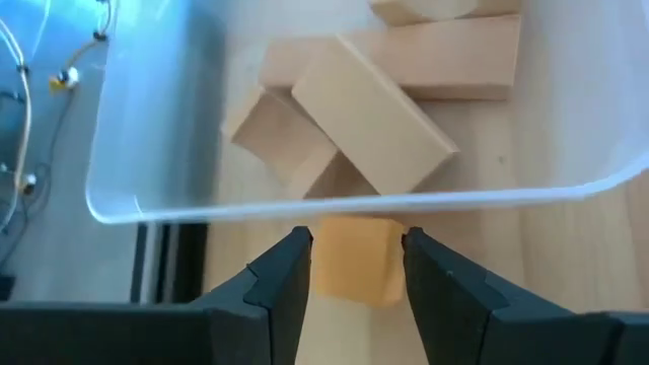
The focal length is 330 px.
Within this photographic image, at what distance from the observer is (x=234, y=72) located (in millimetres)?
194

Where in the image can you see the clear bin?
(153,207)

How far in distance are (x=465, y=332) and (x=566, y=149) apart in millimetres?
91

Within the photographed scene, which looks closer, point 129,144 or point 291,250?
point 291,250

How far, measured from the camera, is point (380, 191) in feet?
0.389

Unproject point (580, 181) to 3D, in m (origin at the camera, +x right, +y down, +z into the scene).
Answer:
(0.089, -0.002, 0.114)

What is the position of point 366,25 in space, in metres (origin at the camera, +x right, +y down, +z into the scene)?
(0.019, -0.079, 0.161)

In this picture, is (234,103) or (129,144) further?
(234,103)

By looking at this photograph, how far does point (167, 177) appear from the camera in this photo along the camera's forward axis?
0.172 m

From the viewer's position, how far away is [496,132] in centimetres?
12.9

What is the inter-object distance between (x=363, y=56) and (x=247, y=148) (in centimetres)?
7.4

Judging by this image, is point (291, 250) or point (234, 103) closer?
point (291, 250)

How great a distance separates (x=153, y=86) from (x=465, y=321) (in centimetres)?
17.7

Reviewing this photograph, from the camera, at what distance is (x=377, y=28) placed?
153mm

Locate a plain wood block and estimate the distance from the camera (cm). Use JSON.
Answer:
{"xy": [352, 260], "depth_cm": 12.3}

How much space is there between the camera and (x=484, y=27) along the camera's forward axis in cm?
12.8

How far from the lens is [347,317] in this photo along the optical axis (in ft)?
0.467

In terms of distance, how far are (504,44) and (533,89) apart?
2.1 centimetres

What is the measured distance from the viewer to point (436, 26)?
0.135 m
